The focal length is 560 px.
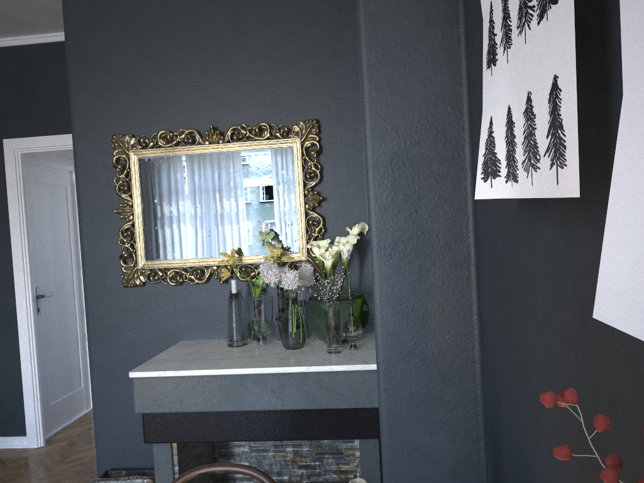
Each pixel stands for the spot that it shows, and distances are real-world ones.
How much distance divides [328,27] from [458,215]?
1.51 m

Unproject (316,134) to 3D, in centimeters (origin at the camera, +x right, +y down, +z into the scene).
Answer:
(-3, -56, 270)

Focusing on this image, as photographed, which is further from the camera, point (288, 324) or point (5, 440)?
point (5, 440)

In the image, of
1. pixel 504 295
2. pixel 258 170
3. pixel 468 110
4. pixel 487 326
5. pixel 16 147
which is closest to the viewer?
pixel 504 295

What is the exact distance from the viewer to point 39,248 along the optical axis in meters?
4.38

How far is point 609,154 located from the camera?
66 cm

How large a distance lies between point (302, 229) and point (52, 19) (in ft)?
8.09

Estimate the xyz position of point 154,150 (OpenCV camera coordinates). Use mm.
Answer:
(-832, -496, 2769)

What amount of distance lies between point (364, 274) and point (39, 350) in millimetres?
2928

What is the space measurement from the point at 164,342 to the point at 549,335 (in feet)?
7.45

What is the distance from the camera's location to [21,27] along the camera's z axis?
12.6 feet

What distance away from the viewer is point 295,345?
96.3 inches

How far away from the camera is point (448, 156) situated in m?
1.59

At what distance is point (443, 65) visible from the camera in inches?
62.2

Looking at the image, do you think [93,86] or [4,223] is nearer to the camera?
[93,86]

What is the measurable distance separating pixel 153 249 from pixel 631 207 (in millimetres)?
2655

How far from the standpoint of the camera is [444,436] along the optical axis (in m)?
1.63

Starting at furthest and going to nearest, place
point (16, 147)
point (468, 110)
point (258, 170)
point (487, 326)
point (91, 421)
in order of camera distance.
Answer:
1. point (91, 421)
2. point (16, 147)
3. point (258, 170)
4. point (468, 110)
5. point (487, 326)

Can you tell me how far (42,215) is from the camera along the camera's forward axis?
14.6ft

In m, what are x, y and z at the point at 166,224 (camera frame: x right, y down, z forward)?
(-0.78, -0.13, 2.79)

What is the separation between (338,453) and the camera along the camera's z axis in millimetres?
2738

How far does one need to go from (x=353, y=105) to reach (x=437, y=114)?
3.83ft

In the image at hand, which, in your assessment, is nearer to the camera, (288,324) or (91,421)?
(288,324)
